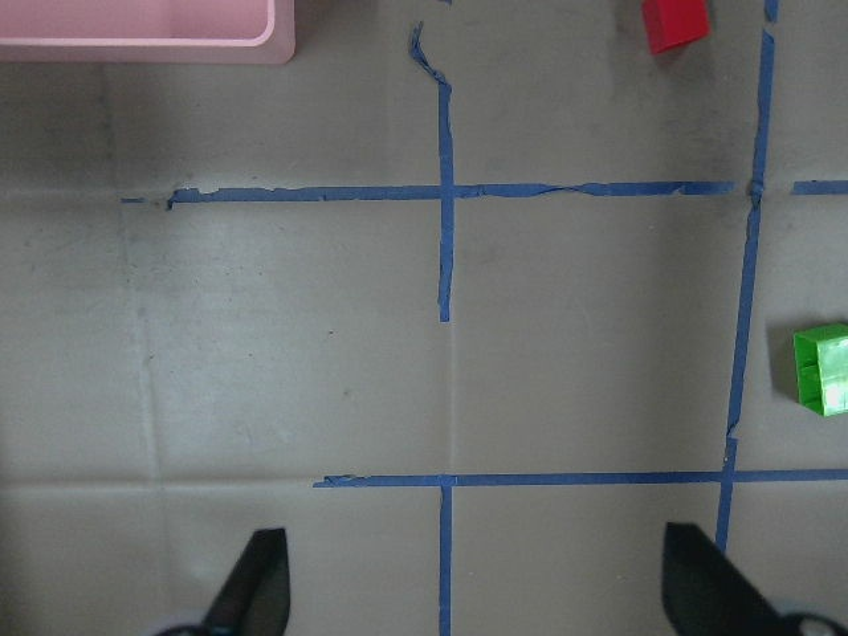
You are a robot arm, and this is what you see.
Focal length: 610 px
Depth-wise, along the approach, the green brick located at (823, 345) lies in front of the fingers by 12in.
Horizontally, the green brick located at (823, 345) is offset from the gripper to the right.
